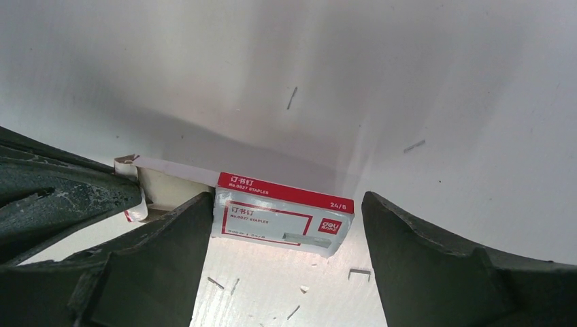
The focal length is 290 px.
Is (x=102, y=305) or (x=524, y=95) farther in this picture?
(x=524, y=95)

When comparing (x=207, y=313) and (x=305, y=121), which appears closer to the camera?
(x=305, y=121)

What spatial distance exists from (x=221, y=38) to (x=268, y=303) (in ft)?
0.52

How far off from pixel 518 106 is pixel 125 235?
19.1cm

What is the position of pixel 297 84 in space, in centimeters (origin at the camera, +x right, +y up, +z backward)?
(0.3, 4.2, -15.5)

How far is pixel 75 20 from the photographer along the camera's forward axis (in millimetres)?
152

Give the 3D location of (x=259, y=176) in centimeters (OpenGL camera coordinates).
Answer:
(-1.8, -0.7, -16.7)

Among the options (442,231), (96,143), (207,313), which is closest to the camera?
(442,231)

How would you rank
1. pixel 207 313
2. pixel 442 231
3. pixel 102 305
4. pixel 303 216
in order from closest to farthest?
1. pixel 102 305
2. pixel 442 231
3. pixel 303 216
4. pixel 207 313

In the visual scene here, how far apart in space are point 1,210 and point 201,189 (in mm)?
72

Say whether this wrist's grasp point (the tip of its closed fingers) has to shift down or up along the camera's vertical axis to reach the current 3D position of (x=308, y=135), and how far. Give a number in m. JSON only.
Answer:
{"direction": "up", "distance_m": 0.033}

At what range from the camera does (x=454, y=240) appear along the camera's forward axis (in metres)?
0.09

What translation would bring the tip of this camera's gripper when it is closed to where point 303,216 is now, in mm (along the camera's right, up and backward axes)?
(8, -9, 8)

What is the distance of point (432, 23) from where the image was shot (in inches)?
5.76

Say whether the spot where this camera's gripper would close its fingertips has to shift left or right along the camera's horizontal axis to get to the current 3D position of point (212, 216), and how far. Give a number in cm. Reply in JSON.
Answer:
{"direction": "left", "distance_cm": 3.6}

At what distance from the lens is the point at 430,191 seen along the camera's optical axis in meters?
0.17

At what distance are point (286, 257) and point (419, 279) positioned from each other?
10.4cm

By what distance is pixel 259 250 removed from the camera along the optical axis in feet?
0.58

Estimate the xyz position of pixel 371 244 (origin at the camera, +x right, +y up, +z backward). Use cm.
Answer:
(3.7, -3.7, -13.3)

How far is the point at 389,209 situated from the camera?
0.11 metres

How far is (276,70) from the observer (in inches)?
6.07

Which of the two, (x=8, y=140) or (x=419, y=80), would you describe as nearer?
(x=8, y=140)

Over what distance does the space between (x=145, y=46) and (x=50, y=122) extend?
71 mm

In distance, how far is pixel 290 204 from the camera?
0.453 ft

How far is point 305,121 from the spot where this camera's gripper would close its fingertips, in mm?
42

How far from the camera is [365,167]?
16.4 centimetres

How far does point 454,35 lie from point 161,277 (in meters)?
0.17
